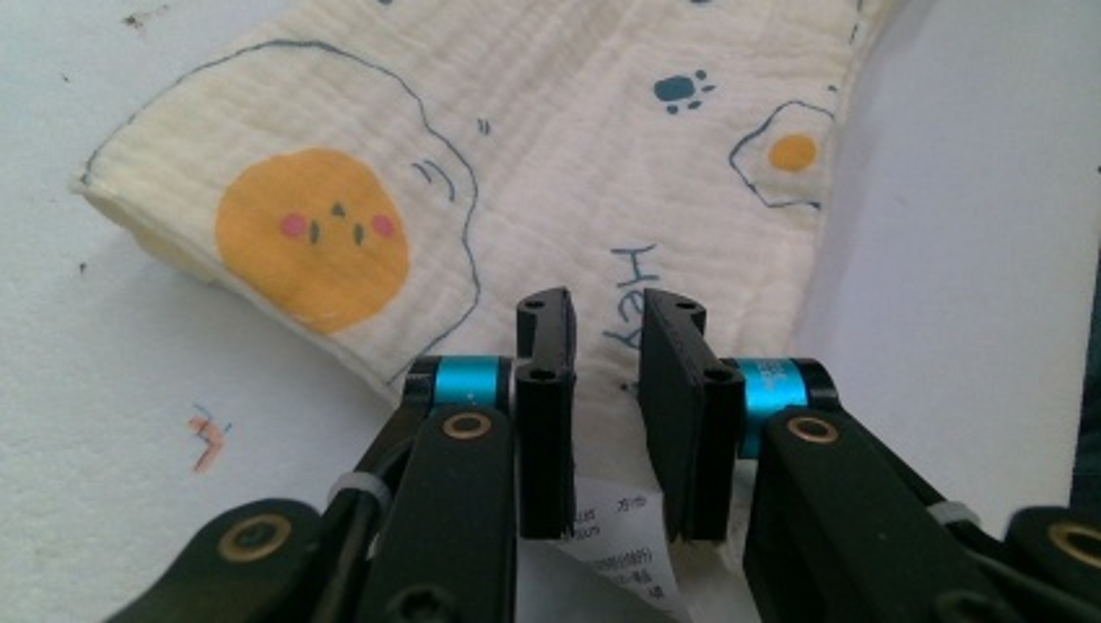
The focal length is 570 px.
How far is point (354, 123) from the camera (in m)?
0.123
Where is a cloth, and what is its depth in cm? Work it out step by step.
Position in the image: (427, 159)
Edges: (191, 72), (810, 260)
Apparent size = √((810 − 191)² + (260 − 72)²) = 647 px
Actual size ≈ 13.9 cm
Depth = focal length × actual size ÷ apparent size = 570 × 13.9 ÷ 647 = 12.2 cm
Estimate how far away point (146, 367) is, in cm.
11.4
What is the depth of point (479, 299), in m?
0.108
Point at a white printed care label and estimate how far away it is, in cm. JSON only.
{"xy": [616, 543], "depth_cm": 8.3}
